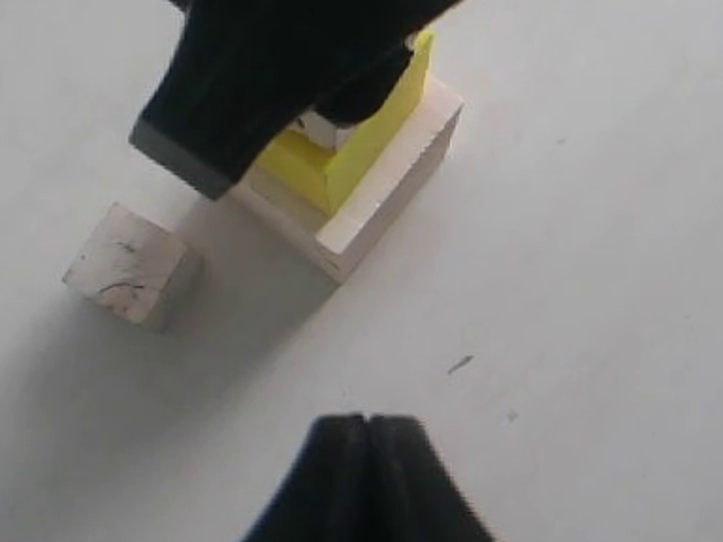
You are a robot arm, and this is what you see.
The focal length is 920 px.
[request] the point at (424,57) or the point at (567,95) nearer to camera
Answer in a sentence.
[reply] The point at (424,57) is in front.
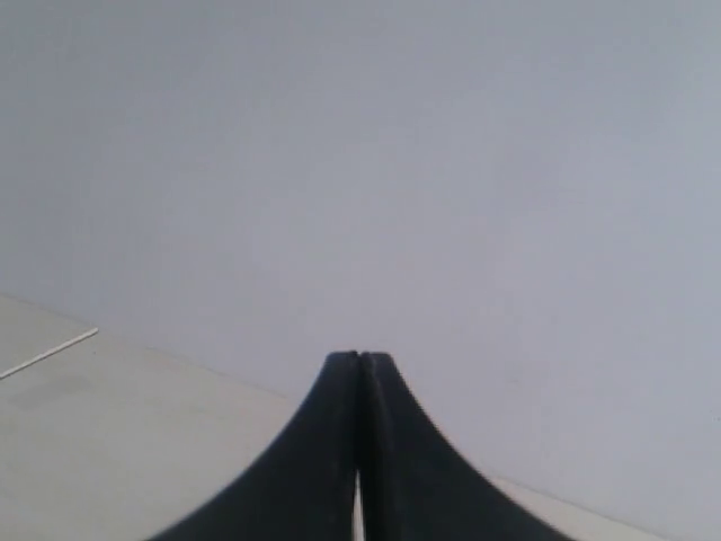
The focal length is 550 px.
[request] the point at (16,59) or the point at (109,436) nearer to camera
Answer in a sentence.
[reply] The point at (109,436) is in front.
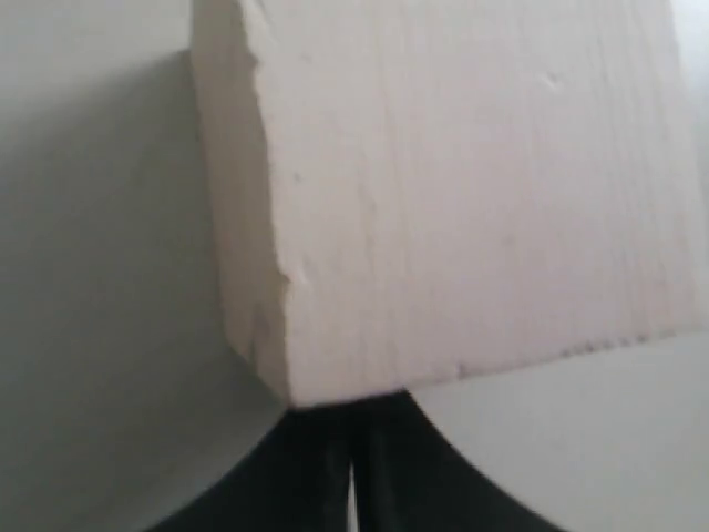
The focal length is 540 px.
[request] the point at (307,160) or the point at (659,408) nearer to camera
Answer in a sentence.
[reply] The point at (307,160) is in front.
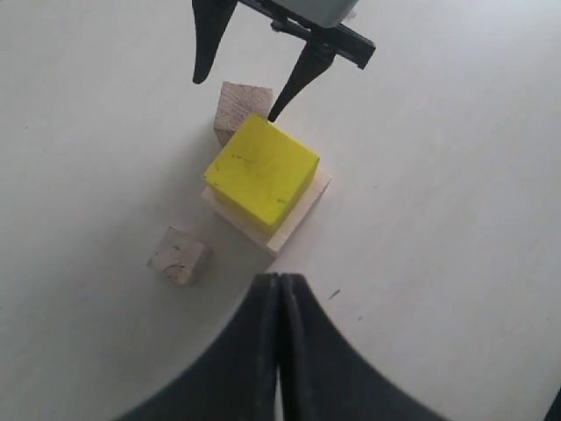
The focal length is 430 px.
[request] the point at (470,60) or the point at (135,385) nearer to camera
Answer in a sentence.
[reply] The point at (135,385) is in front.
